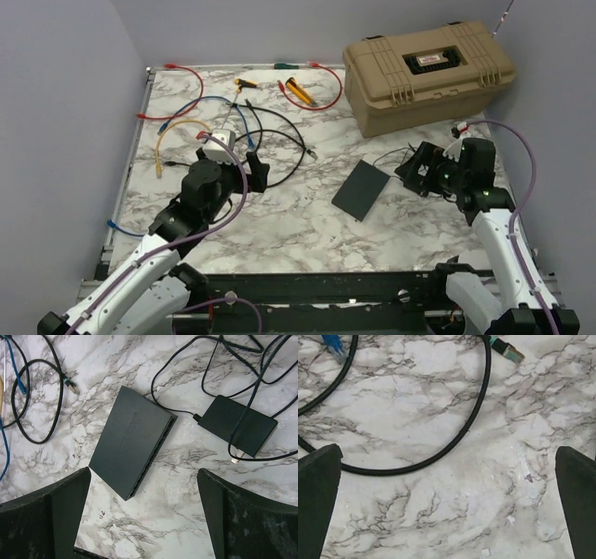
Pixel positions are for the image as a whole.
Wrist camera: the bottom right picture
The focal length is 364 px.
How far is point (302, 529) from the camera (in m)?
0.114
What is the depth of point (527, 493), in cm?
35.9
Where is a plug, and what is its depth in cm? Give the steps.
Location: (509, 351)
Edge pixels: (489, 339), (522, 360)
Size in the image = √((522 - 489)² + (360 - 339)²) = 39 px
True size ≈ 4.3 cm
Depth = focal length × true size / size in the image = 364 × 4.3 / 39 = 40.1 cm
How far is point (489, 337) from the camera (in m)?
0.408
